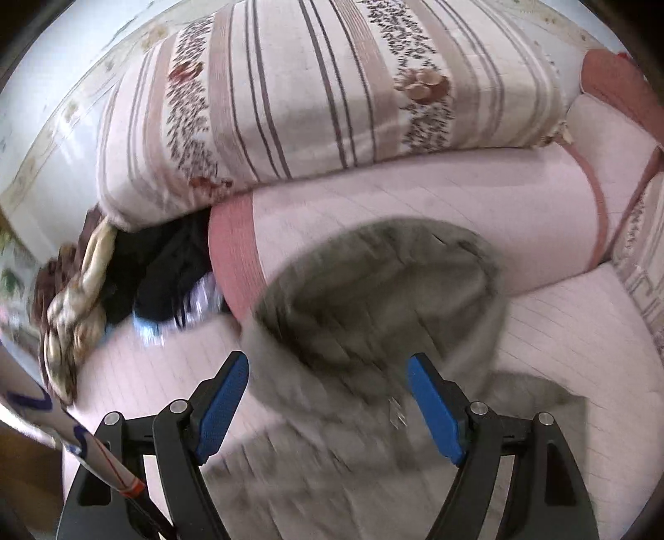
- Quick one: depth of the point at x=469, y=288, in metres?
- Approximately 0.254 m.
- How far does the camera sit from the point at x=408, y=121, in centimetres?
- 24.2 cm from the camera.
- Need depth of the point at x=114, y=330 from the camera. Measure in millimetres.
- I'd estimate 458 mm.
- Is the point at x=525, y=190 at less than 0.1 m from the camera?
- no
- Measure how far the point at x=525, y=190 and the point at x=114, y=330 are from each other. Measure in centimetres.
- 88.4 cm or so.
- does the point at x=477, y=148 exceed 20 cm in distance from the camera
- yes
